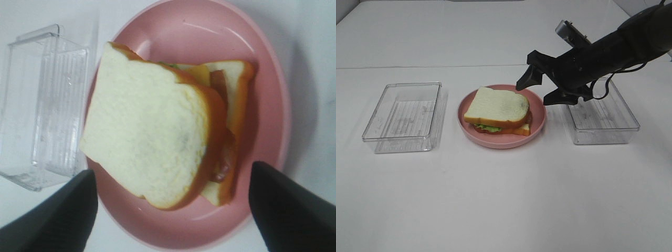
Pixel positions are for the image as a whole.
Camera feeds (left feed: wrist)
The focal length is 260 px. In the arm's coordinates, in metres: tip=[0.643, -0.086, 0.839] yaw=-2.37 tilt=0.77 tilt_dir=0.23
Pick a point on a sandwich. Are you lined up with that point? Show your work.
Sandwich: at (152, 141)
Where the gripper would land if lowered vertically: (248, 158)
Error right in the image ≈ -0.053 m
Error up in the image ≈ 0.013 m
Image right, in the arm's axes = (cos(yaw), sin(yaw)) = (cos(-2.37), sin(-2.37)) = (-0.717, -0.697)
Image up, in the arm's axes = (-sin(yaw), cos(yaw)) = (0.697, -0.717)
Move = error right × image right + error up × image up = -0.053 × (-0.717, -0.697) + 0.013 × (0.697, -0.717) = (0.047, 0.028) m
New position = tip + move = (0.643, -0.086) + (0.047, 0.028) = (0.690, -0.058) m
Length of the move = √(0.047² + 0.028²) = 0.055 m
Lined up (within 0.02 m)? 0.055 ≥ 0.02, so no
